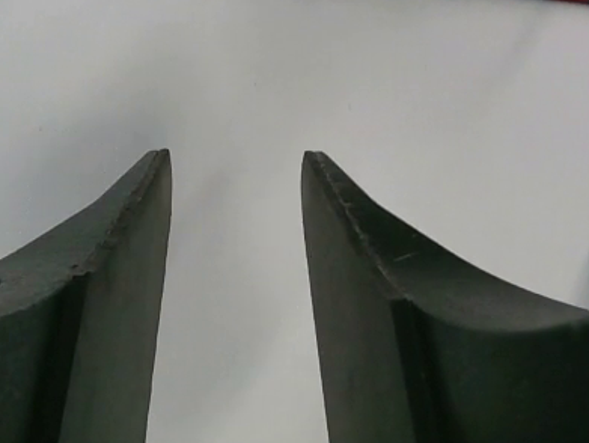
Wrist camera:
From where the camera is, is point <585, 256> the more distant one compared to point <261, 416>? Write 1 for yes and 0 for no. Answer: 1
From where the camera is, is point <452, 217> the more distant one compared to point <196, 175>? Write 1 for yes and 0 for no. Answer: 1
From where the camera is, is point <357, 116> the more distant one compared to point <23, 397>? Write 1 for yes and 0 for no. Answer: 1
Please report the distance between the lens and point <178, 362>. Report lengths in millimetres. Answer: around 244 millimetres
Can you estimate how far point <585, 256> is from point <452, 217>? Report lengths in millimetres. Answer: around 87 millimetres
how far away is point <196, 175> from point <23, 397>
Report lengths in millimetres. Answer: around 201 millimetres
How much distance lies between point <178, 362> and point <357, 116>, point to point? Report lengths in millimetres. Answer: around 146 millimetres
